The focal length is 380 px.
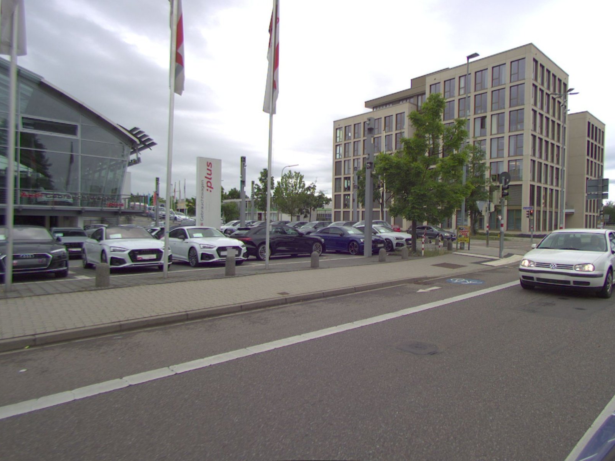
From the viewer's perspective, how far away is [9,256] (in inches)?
295

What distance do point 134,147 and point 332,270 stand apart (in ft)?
72.2

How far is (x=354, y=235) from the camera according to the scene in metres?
18.3

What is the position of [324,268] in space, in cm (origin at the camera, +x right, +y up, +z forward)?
(52, -111, 1149)

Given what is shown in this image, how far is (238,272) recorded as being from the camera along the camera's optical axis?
1060 cm

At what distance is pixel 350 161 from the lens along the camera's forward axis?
7945 cm

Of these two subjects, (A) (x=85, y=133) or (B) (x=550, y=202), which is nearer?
(A) (x=85, y=133)

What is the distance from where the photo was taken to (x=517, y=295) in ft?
26.7

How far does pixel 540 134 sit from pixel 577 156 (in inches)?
994

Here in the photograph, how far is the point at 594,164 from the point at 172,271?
89.6 m

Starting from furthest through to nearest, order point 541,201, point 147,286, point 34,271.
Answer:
point 541,201 > point 34,271 > point 147,286

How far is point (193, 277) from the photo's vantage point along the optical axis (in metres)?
9.52

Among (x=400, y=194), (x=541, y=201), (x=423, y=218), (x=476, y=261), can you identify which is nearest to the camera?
(x=476, y=261)

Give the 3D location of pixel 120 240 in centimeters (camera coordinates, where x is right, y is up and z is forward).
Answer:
(-548, -29, 1137)

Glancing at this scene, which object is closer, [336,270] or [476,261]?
[336,270]

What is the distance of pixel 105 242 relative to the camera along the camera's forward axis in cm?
1136

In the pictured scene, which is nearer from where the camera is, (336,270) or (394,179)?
(336,270)

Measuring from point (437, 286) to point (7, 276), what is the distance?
10.2 meters

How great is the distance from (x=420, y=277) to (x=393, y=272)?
909 mm

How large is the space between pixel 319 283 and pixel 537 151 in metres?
57.8

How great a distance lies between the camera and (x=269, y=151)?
11.4 meters

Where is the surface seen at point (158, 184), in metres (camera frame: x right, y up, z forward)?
(-14.52, 4.33, 37.60)

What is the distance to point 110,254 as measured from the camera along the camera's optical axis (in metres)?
10.8
